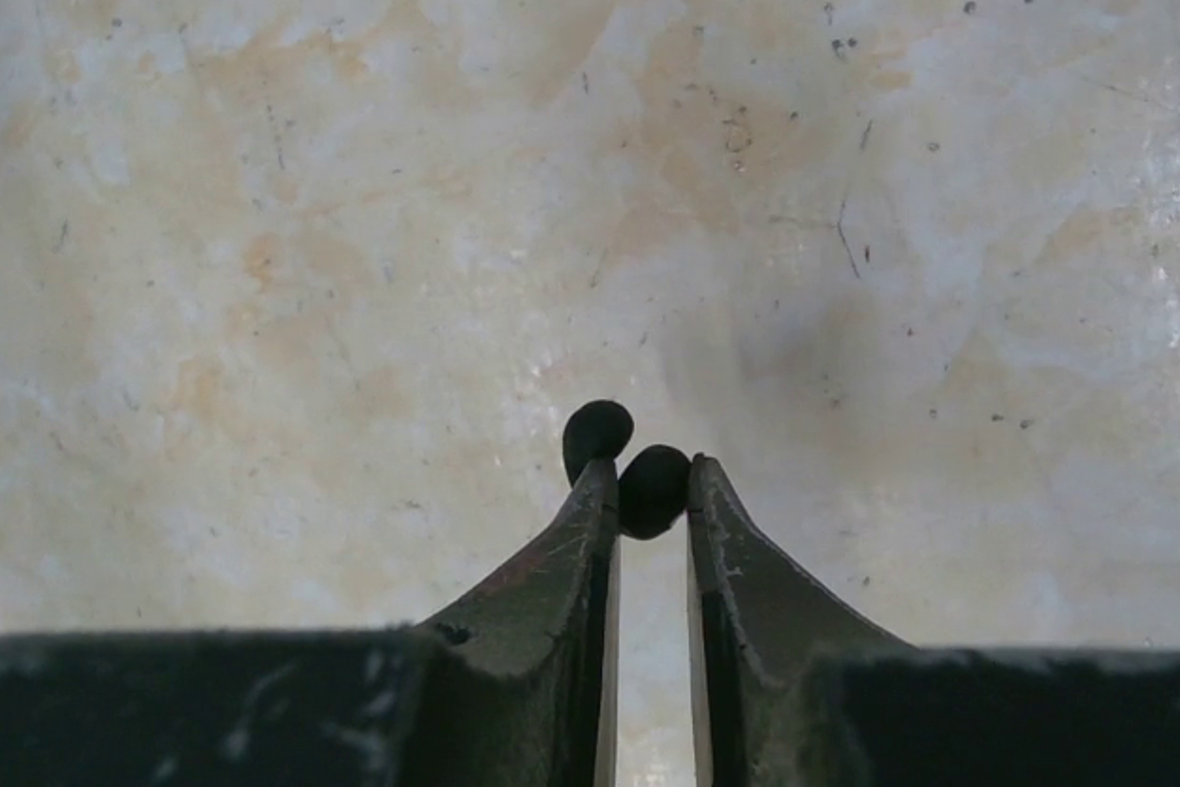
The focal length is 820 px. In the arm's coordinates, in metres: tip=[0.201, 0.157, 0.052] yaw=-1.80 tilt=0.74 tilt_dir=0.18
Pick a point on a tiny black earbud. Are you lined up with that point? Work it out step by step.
Tiny black earbud: at (652, 492)
Spot straight below the gripper: (664, 471)
Error right in the image ≈ 0.000 m
Error up in the image ≈ -0.001 m
Image right, in the arm's axes = (cos(yaw), sin(yaw)) = (cos(-1.80), sin(-1.80)) = (-0.227, -0.974)
Image up, in the arm's axes = (-sin(yaw), cos(yaw)) = (0.974, -0.227)
Move = error right · image right + error up · image up = 0.000 · (-0.227, -0.974) + (-0.001) · (0.974, -0.227) = (-0.001, 0.000) m
Target = tip + move = (0.201, 0.157) + (-0.001, 0.000) = (0.200, 0.157) m
Distance to move = √((-0.001)² + 0.000²) = 0.001 m
Lined up (within 0.02 m)? 0.001 < 0.02, so yes
